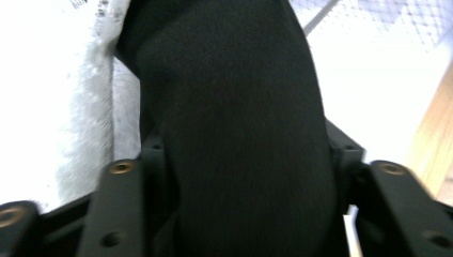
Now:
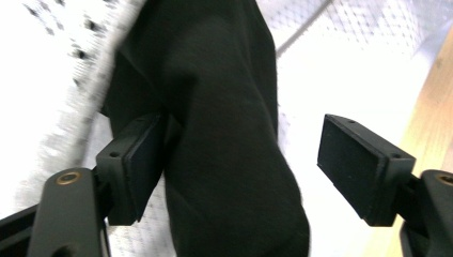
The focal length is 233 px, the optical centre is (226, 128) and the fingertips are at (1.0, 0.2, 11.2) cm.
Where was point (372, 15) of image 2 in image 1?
[394, 2]
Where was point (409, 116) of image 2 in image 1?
[427, 107]
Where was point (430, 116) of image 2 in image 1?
[445, 108]
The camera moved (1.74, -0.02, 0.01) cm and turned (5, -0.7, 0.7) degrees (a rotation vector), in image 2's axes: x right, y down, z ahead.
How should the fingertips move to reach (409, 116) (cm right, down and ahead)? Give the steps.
Same point in image 1: (427, 107)
Lens distortion: small
Without the rotation = (427, 107) rotated by (-5, 0.7, -0.7) degrees = (431, 125)
Parallax in x = 431 - 409 = 22 px
Pixels from centre = 431 - 226 = 205 px
Depth = (focal length * move right - pixels from centre * move ahead) / parallax = (233 * 1.74 - 205 * 0.01) / 22 = (405.42 - 2.05) / 22 = 403.37 / 22 = 18.3 cm
Right of the camera ≈ 14.6 cm
Down from the camera ≈ -1.0 cm
Offset = (right, down, depth) - fingertips = (14.6, -1.0, 18.3) - (1.0, 0.2, 11.2) = (13.6, -1.2, 7.1) cm
Between the fingers? no
